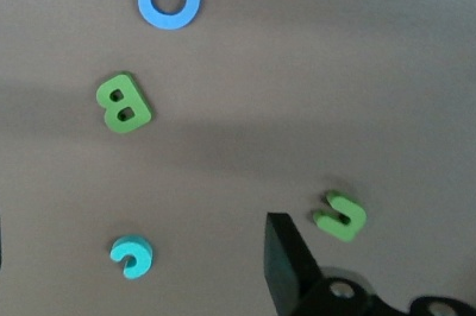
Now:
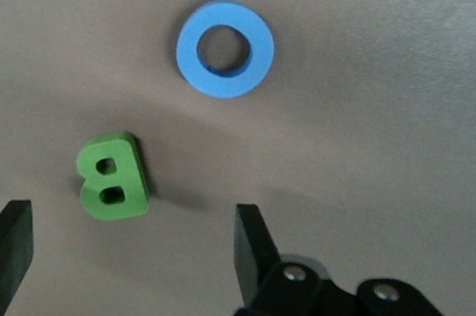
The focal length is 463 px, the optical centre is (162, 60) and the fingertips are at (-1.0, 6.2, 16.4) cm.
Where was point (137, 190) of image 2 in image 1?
[141, 106]
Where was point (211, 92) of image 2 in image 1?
[167, 26]
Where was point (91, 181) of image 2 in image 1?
[109, 108]
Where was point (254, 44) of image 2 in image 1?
out of view
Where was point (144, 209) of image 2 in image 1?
[149, 117]
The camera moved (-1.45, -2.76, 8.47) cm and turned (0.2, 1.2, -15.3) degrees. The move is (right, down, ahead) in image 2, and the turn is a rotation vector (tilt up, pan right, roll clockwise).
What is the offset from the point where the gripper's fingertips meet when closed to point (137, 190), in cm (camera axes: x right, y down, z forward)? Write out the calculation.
Match in image 1: (141, 106)
Lens distortion: small
With the camera's turn undone = (141, 106) rotated by (-0.2, -1.2, 15.3) degrees = (120, 99)
Shift in y = 99 − 190 = -91 px
Pixels from centre = 99 − 60 = 39 px
Depth = (focal length × move down − pixels from centre × move ahead) / shift = (463 × (-2.76) − 39 × 8.47) / (-91) = (-1277.88 − 330.33) / (-91) = -1608.21 / (-91) = 17.7 cm
Right of the camera = (x − centre x) × depth / focal length = (137 − 162) × 17.7 / 463 = -1.0 cm
Down from the camera = (y − centre y) × depth / focal length = (190 − 60) × 17.7 / 463 = 5.0 cm
From the fingertips = (right, down, depth) − fingertips = (-1.0, 5.0, 17.7) − (-1.0, 6.2, 16.4) = (0.0, -1.2, 1.3) cm
Is that point where the fingertips would close? maybe
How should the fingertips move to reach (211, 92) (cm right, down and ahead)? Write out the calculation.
Match in image 1: (167, 26)
Lens distortion: small
With the camera's turn undone = (167, 26) rotated by (-0.2, -1.2, 15.3) degrees = (166, 29)
Shift in y = 29 − 92 = -63 px
Pixels from centre = 29 − 60 = -31 px
Depth = (focal length × move down − pixels from centre × move ahead) / shift = (463 × (-2.76) − (-31) × 8.47) / (-63) = (-1277.88 − (-262.57)) / (-63) = -1015.31 / (-63) = 16.1 cm
Right of the camera = (x − centre x) × depth / focal length = (211 − 162) × 16.1 / 463 = 1.7 cm
Down from the camera = (y − centre y) × depth / focal length = (92 − 60) × 16.1 / 463 = 1.1 cm
From the fingertips = (right, down, depth) − fingertips = (1.7, 1.1, 16.1) − (-1.0, 6.2, 16.4) = (2.7, -5.1, -0.3) cm
Is that point where the fingertips would close? no
